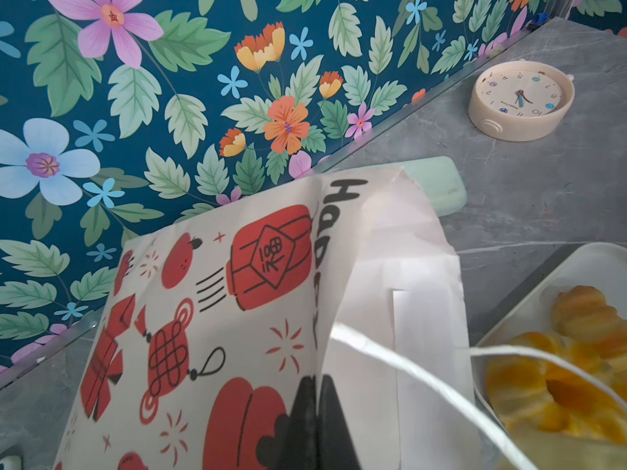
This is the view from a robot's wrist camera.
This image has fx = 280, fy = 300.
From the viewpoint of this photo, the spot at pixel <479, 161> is 39.4 centimeters away.
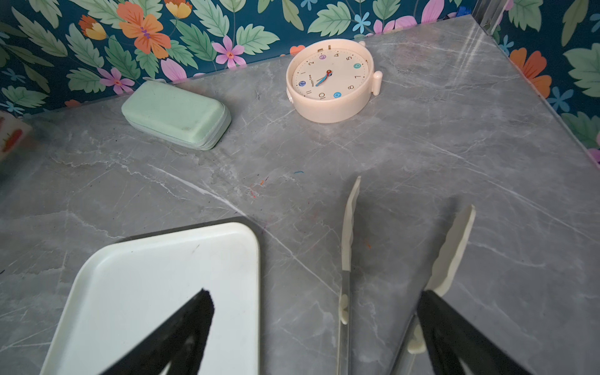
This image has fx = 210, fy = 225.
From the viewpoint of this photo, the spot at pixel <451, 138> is 26.0 centimeters away.
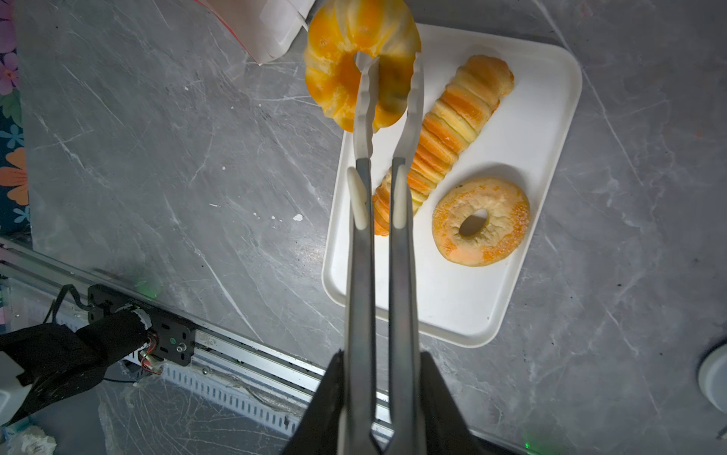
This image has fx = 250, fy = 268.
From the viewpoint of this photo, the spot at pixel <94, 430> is 47.7 centimeters away.
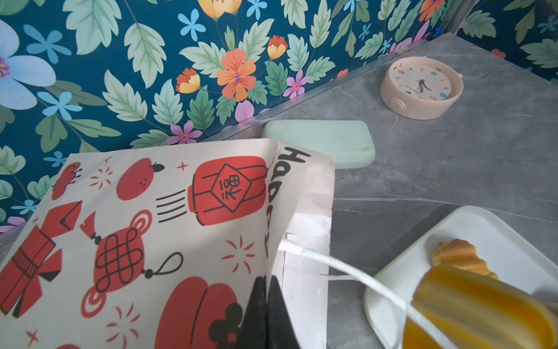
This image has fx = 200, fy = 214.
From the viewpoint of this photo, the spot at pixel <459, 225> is 26.2 centimeters away.
